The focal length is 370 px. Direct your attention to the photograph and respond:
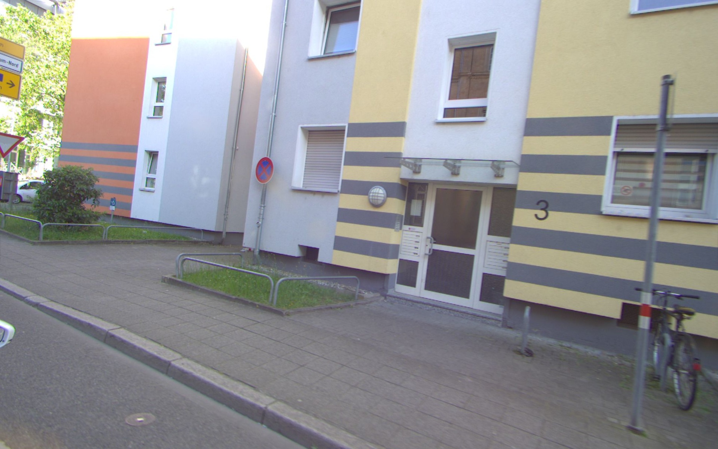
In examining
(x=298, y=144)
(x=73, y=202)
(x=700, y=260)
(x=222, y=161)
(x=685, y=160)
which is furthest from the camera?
(x=222, y=161)

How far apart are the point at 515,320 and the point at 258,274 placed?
4466 millimetres

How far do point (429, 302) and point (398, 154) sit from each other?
2694mm

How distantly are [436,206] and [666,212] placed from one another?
3.38 m

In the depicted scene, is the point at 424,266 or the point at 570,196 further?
the point at 424,266

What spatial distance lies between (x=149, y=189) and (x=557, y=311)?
1483cm

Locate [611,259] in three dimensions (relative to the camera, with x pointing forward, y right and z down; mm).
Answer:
(5272, 3587, 339)

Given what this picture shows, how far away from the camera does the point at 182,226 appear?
1369 centimetres

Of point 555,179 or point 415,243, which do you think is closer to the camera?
point 555,179

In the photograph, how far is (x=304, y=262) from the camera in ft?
26.9

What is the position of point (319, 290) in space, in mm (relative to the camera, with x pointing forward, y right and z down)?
(6764, -750, 978)

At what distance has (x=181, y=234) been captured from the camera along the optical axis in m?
13.9

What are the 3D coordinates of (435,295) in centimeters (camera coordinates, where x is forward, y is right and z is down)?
(693, 140, 109)

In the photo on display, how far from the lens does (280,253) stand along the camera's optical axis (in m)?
8.26

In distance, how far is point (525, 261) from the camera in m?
5.80

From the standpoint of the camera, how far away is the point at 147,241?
444 inches

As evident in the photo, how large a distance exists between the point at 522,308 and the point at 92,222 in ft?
38.5

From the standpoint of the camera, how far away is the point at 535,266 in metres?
5.72

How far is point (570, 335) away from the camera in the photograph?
5.60 meters

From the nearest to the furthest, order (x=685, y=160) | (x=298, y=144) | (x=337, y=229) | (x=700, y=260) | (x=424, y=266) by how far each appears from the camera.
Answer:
(x=700, y=260) < (x=685, y=160) < (x=424, y=266) < (x=337, y=229) < (x=298, y=144)

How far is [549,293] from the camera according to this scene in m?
5.63

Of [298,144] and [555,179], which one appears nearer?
[555,179]

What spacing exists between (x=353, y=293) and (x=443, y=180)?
2.56m
